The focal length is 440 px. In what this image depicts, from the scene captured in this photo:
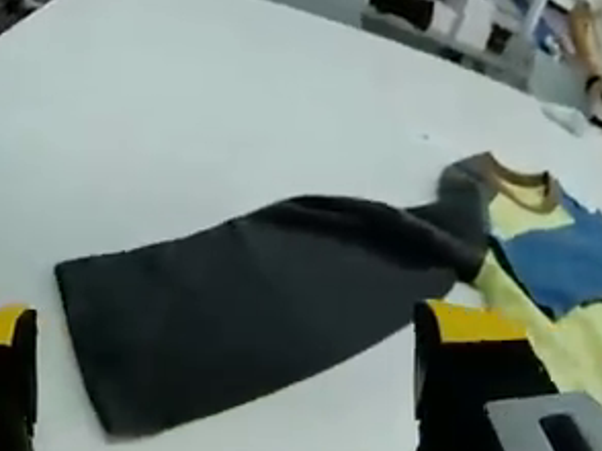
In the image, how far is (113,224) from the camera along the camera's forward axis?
21.5cm

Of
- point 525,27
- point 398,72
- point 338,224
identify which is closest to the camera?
point 338,224

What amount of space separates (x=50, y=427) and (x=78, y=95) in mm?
260

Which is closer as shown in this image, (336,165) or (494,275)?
(494,275)

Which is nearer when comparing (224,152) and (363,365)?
(363,365)

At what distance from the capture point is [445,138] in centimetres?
52.7

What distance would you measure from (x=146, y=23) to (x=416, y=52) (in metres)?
0.742

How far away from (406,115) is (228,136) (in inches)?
11.54

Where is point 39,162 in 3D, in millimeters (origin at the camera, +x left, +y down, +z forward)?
(154, -31, 223)

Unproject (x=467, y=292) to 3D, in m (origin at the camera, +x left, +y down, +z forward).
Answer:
(-0.114, 0.050, 0.282)

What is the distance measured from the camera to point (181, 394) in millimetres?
159

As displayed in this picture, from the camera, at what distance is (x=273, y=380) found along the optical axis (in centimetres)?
18.3

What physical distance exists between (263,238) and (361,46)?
68.5 centimetres

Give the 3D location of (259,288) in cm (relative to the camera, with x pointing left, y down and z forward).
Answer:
(2.0, 3.2, 21.9)

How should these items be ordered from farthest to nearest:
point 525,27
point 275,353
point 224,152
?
point 525,27 → point 224,152 → point 275,353

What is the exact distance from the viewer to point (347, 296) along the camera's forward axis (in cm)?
23.8

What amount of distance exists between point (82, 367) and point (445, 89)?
0.783m

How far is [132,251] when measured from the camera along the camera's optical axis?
0.203m

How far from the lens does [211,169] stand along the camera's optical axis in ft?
0.950

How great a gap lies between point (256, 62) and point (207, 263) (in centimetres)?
35.9

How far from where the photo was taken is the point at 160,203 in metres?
0.243

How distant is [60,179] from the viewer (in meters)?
0.221

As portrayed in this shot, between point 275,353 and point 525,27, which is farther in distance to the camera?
point 525,27
